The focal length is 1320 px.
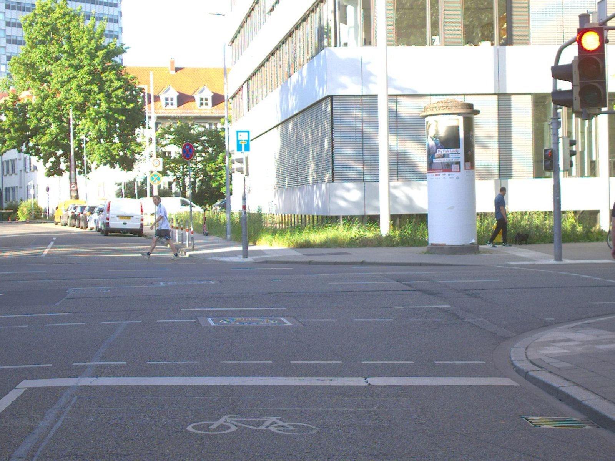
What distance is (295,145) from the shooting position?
62.3 m

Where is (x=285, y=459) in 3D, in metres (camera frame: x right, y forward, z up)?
(-0.14, 8.09, -1.40)

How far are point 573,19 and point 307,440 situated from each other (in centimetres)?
4143

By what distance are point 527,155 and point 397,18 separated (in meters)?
8.05

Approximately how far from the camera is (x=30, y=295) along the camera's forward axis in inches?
879

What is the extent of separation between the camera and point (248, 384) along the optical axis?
447 inches

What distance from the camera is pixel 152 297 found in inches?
823

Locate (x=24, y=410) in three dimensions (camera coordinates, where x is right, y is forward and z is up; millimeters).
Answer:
(-2132, 9909, -1352)

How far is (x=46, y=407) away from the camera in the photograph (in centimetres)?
1003

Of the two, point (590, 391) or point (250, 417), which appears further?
point (590, 391)

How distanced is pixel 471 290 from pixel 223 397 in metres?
12.3

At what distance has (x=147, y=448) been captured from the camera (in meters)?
8.42

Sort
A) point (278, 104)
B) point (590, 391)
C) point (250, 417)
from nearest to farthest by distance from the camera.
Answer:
point (250, 417) → point (590, 391) → point (278, 104)

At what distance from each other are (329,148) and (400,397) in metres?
40.2

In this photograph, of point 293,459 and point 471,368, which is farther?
point 471,368

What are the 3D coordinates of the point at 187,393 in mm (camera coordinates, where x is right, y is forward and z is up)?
(-979, 10759, -1326)

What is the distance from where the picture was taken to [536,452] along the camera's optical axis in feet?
27.9

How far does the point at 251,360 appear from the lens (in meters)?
12.9

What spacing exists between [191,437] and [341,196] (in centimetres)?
3821

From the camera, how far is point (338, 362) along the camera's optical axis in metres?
12.9

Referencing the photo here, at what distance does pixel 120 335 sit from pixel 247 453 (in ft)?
23.8

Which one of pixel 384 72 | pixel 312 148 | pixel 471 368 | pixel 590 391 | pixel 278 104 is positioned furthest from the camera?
pixel 278 104
